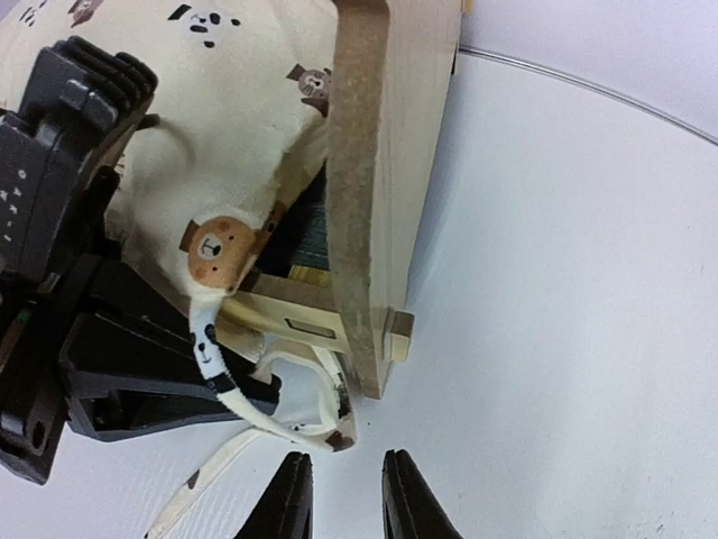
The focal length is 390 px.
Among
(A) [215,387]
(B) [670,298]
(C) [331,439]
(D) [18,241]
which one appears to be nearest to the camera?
(D) [18,241]

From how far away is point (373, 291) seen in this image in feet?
0.36

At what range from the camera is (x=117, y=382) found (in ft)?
0.33

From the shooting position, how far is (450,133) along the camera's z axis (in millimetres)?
320

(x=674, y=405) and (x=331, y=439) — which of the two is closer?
(x=331, y=439)

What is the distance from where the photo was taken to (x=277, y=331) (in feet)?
0.53

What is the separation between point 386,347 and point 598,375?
158mm

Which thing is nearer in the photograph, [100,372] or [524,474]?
[100,372]

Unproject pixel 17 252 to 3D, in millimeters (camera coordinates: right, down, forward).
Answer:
(-73, -4, 63)

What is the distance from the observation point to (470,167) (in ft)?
0.98

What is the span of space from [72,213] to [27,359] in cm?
5.4

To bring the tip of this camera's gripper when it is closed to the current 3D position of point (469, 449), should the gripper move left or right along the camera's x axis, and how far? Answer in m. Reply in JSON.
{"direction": "right", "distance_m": 0.068}

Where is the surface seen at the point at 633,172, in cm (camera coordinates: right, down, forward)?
(26.4, -9.2, 28.7)

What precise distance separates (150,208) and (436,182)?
0.22 metres

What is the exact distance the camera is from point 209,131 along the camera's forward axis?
0.14 m

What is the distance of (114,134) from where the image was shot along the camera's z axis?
2.45 inches

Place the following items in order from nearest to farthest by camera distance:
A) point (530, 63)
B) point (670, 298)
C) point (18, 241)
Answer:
point (18, 241)
point (670, 298)
point (530, 63)

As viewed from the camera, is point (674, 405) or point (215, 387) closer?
point (215, 387)

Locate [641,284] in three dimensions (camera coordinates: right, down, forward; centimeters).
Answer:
(21.8, 1.1, 23.4)

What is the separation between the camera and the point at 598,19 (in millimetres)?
306

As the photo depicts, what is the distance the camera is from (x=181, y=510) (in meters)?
0.19

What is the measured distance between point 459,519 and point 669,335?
0.20 m

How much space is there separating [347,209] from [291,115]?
8.2 centimetres

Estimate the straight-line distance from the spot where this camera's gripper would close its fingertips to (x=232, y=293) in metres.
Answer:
0.07

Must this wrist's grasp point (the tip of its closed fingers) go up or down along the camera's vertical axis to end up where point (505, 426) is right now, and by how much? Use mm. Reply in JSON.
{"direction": "down", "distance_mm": 39}

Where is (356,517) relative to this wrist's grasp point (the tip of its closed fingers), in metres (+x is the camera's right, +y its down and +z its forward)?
(0.003, 0.085, 0.091)

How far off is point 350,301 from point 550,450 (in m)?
0.17
